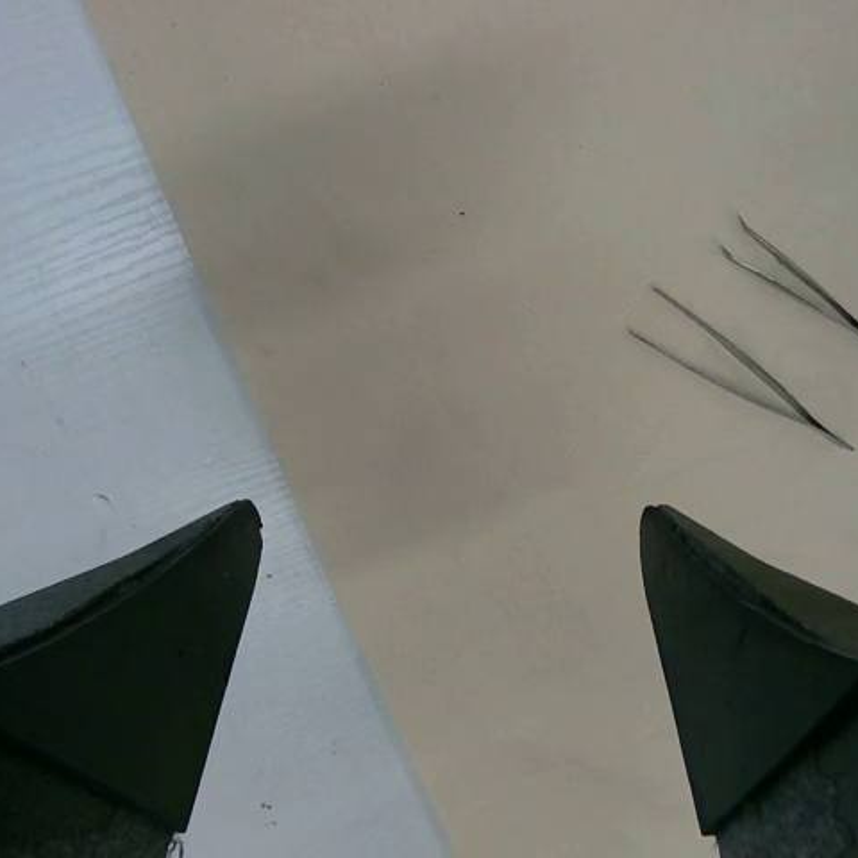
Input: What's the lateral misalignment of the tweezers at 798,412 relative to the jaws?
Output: 0.155 meters right
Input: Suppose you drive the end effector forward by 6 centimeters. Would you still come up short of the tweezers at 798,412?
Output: yes
